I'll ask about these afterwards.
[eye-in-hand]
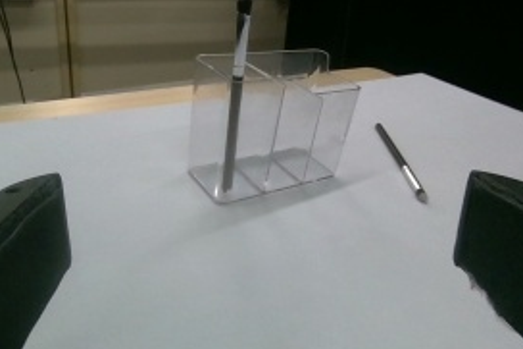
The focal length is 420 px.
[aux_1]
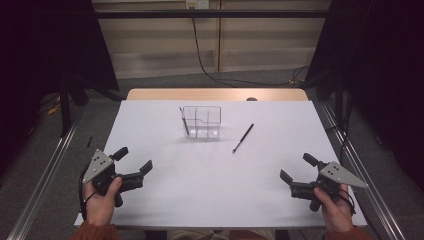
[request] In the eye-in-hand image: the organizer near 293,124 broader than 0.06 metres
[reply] yep
